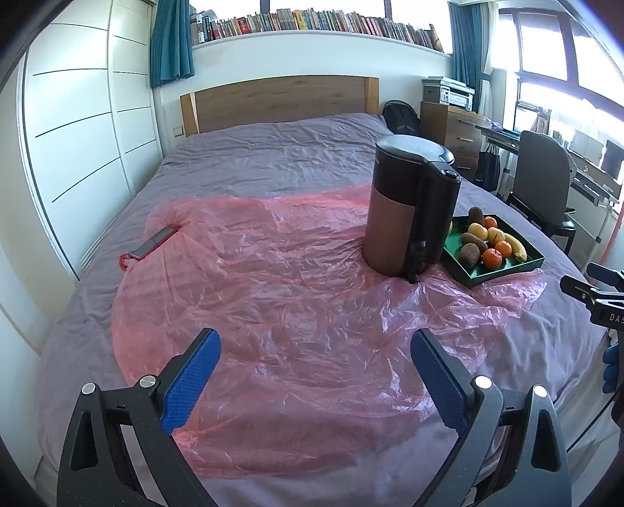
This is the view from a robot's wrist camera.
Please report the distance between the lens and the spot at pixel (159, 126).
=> Depth: 143.4 cm.
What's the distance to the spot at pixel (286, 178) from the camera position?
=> About 79.5 cm from the camera.
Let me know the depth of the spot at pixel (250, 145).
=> That's 124.9 cm.
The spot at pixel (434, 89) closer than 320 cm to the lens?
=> Yep.
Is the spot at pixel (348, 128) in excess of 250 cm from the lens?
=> Nope.
